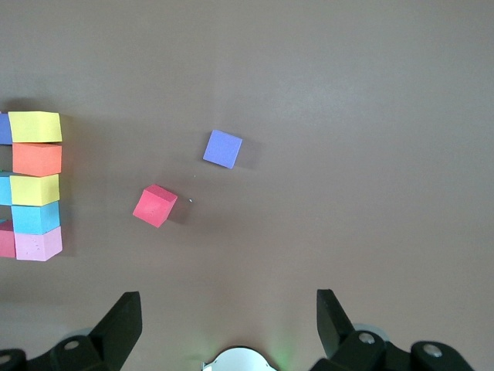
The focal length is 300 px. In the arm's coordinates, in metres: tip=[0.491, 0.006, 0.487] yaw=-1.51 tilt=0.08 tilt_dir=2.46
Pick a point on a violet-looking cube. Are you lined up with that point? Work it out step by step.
Violet-looking cube: at (224, 144)
Where the gripper would land: (253, 175)
Gap right in the image ≈ -0.055 m
Gap up in the image ≈ 0.067 m
Image right, in the arm's axes = (cos(yaw), sin(yaw)) = (cos(-1.51), sin(-1.51)) = (0.061, -0.998)
Image up, in the arm's axes = (-sin(yaw), cos(yaw)) = (0.998, 0.061)
Move = gap right × image right + gap up × image up = -0.055 × (0.061, -0.998) + 0.067 × (0.998, 0.061) = (0.064, 0.059) m
Target = tip + move = (0.491, 0.006) + (0.064, 0.059) = (0.555, 0.065) m
Length of the move = √(0.064² + 0.059²) = 0.087 m
Lined up (within 0.02 m)? 0.087 ≥ 0.02, so no
